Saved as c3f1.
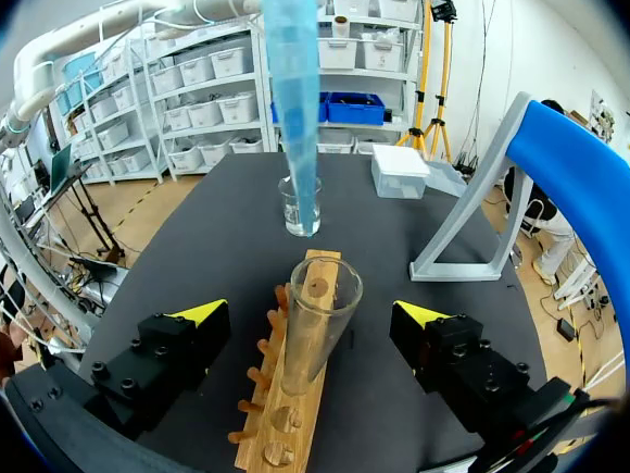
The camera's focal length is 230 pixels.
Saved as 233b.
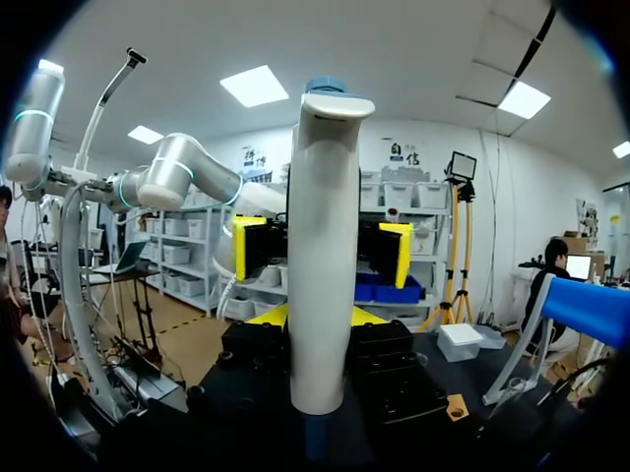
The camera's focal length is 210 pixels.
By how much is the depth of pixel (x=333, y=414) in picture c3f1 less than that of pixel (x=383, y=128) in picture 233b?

212.1 cm

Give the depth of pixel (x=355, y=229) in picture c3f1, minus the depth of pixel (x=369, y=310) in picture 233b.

-160.0 cm

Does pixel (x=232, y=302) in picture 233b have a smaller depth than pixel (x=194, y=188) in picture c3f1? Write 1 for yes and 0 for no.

0

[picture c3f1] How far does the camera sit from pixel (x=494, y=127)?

173.1 cm

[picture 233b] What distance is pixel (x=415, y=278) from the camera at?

211.9 cm

